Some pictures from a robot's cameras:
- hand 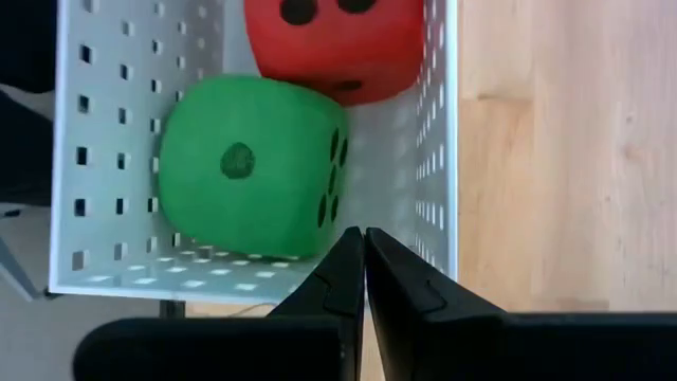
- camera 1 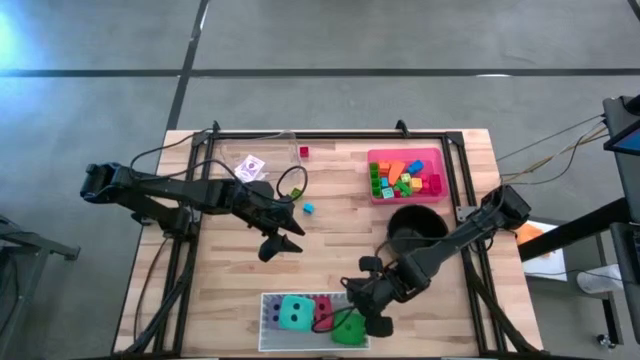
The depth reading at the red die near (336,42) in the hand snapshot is six inches.
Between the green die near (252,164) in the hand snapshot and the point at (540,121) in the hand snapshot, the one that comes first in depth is the green die near (252,164) in the hand snapshot.
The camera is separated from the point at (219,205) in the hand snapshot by seven inches.
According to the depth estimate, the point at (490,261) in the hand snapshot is eight inches from the camera.
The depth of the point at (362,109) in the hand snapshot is nine inches.
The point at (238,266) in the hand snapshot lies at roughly seven inches from the camera.
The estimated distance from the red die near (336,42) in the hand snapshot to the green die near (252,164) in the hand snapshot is three inches.
